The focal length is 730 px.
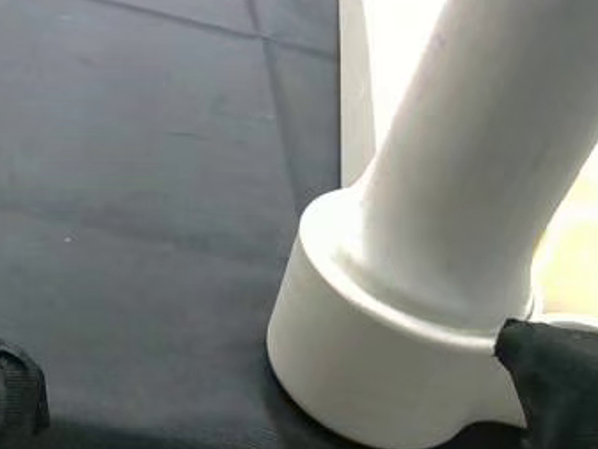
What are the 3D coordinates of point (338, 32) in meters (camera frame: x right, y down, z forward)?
(0.023, -0.118, 0.468)

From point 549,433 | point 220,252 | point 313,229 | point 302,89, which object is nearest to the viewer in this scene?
point 549,433

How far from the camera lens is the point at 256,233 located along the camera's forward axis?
9.79 inches

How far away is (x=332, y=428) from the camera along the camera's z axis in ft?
0.577

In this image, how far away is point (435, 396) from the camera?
0.166m

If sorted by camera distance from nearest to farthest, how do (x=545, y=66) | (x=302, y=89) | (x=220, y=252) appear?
(x=545, y=66), (x=220, y=252), (x=302, y=89)

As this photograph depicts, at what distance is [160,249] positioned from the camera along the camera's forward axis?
222mm

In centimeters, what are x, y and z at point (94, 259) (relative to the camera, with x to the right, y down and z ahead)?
(-6.0, 1.0, 20.8)

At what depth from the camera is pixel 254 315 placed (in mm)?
209

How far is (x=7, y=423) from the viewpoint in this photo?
3.29 inches

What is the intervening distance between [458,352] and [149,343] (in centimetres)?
7.8

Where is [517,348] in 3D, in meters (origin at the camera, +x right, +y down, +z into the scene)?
(0.031, 0.018, 0.105)

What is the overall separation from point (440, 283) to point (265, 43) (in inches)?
11.30

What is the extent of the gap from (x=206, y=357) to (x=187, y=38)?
0.242m

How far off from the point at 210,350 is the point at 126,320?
0.078 ft

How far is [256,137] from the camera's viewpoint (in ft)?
1.025

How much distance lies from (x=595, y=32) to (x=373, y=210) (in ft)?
0.170

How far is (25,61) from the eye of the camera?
305 mm

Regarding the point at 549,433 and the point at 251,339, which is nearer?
the point at 549,433

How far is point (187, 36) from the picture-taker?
1.277ft

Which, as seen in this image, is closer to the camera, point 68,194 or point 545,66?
point 545,66

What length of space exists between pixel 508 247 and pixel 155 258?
0.357 feet

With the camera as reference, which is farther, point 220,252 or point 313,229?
point 220,252
